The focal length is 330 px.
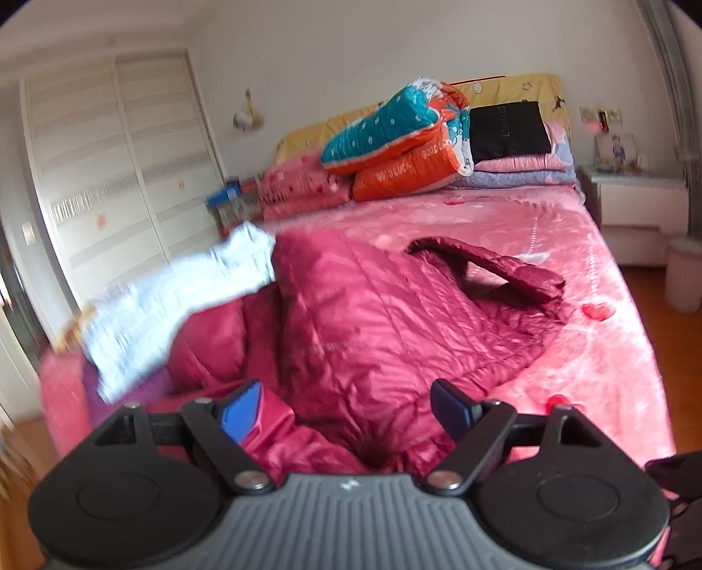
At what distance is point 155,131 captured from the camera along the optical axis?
195.7cm

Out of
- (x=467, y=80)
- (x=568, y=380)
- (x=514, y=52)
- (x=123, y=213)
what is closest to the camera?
(x=568, y=380)

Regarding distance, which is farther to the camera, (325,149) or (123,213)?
(123,213)

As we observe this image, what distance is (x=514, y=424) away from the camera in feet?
0.279

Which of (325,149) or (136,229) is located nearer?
(325,149)

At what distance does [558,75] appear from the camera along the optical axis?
3.454ft

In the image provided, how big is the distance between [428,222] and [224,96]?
2.279 meters

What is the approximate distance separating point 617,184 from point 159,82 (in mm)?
3148

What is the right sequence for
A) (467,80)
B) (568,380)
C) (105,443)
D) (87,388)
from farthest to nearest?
(467,80) > (87,388) > (568,380) > (105,443)

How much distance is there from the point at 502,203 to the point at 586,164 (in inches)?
32.50

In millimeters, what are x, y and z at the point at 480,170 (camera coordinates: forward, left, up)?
(1184, -542, 570)

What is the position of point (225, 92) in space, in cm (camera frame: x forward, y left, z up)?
(210.8, 100.7, 177.5)

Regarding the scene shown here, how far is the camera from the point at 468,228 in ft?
2.603

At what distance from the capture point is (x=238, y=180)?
2.352 m

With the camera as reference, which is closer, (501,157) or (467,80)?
(501,157)

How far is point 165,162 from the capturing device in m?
2.070

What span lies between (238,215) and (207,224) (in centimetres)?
36.8

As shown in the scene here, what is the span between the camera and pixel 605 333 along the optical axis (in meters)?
0.290

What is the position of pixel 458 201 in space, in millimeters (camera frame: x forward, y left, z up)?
(1088, -393, 386)

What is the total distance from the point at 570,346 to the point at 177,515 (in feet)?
1.218

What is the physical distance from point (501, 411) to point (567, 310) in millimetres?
344

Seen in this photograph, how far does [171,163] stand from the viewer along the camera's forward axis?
211.3 centimetres

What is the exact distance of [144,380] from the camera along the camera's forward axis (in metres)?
0.399
